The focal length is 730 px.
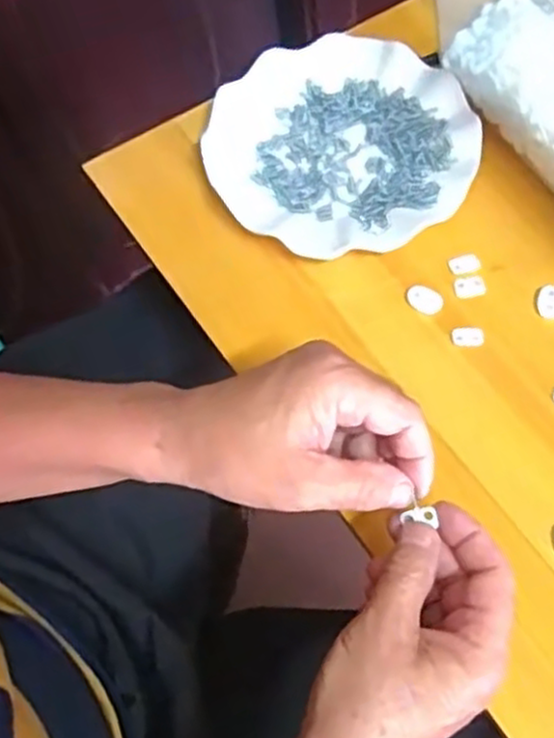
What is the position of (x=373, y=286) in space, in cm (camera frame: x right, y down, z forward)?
(6.5, -5.4, 48.5)

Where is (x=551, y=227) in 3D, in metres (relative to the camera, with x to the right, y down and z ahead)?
(0.184, -0.094, 0.477)

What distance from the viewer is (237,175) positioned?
0.516 m

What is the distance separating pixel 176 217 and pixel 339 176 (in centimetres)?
11.6

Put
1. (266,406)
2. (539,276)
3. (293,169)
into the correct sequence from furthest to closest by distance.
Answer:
1. (293,169)
2. (539,276)
3. (266,406)

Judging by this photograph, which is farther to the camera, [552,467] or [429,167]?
[429,167]

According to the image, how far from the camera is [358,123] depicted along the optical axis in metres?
0.537

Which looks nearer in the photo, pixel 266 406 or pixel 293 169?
pixel 266 406

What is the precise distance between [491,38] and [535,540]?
0.347 m

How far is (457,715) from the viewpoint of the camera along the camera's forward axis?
29.7cm

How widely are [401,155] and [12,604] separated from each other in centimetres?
38.6

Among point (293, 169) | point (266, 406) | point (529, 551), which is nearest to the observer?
point (266, 406)

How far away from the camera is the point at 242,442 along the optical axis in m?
0.329

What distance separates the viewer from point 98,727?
43.7cm

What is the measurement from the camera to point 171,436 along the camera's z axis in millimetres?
339

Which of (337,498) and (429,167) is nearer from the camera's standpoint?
(337,498)

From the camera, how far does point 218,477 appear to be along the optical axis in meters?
0.336

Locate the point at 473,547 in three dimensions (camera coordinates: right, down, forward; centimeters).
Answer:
(9.4, 8.5, 33.5)

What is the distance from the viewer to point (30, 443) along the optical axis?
13.85 inches

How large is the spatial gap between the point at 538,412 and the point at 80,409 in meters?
0.256

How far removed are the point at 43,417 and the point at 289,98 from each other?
0.313 m

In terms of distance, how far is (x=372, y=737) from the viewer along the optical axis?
11.38 inches

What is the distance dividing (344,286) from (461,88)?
0.170 metres
